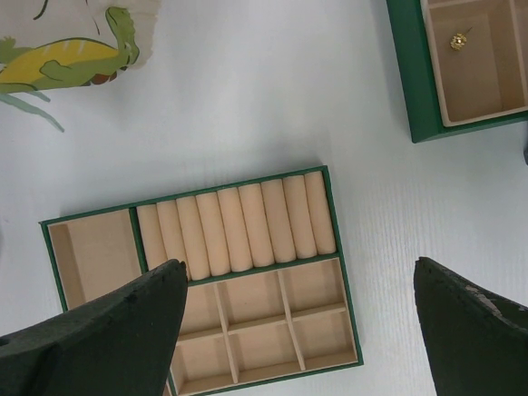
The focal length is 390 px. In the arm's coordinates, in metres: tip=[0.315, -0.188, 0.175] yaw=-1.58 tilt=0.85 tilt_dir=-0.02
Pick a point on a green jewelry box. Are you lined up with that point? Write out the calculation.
Green jewelry box: pixel (250, 232)
Spot straight below the gripper: (297, 237)
Gap right in the image ≈ -0.035 m
Gap up in the image ≈ 0.004 m
Image right, in the arm's axes = (cos(yaw), sin(yaw)) = (cos(-1.58), sin(-1.58)) = (-0.009, -1.000)
Image up, in the arm's axes = (-sin(yaw), cos(yaw)) = (1.000, -0.009)
Move = gap right · image right + gap up · image up = -0.035 · (-0.009, -1.000) + 0.004 · (1.000, -0.009) = (0.004, 0.035) m
New position = tip + move = (0.315, -0.188) + (0.004, 0.035) = (0.319, -0.153) m
Length of the move = √(0.004² + 0.035²) = 0.035 m
Lined up (within 0.02 m)? 0.035 ≥ 0.02, so no
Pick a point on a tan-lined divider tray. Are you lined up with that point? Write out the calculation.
Tan-lined divider tray: pixel (277, 333)
Spot straight below the gripper: (297, 237)
Gap right in the image ≈ -0.017 m
Gap up in the image ≈ -0.078 m
Image right, in the arm's axes = (cos(yaw), sin(yaw)) = (cos(-1.58), sin(-1.58)) = (-0.009, -1.000)
Image up, in the arm's axes = (-sin(yaw), cos(yaw)) = (1.000, -0.009)
Move = gap right · image right + gap up · image up = -0.017 · (-0.009, -1.000) + (-0.078) · (1.000, -0.009) = (-0.078, 0.018) m
New position = tip + move = (0.315, -0.188) + (-0.078, 0.018) = (0.237, -0.170) m
Length of the move = √((-0.078)² + 0.018²) = 0.080 m
Lined up (within 0.02 m)? 0.080 ≥ 0.02, so no
